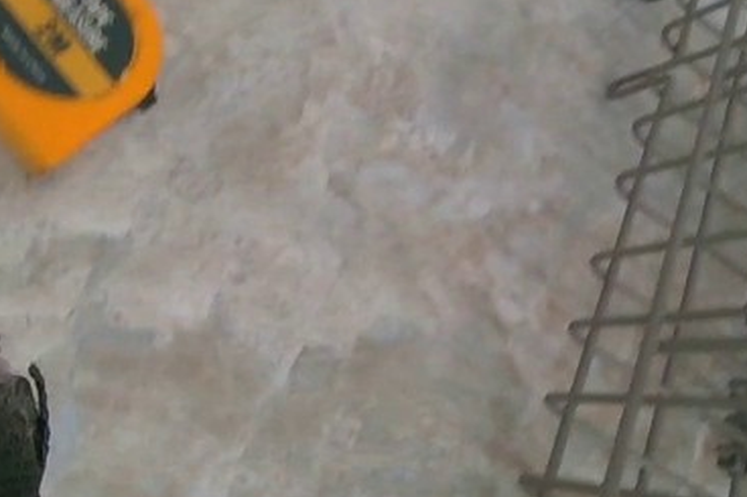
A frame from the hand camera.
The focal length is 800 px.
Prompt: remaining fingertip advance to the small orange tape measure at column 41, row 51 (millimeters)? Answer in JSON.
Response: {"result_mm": 137}

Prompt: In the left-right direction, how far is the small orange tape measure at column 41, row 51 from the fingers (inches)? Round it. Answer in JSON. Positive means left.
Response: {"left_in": 4}

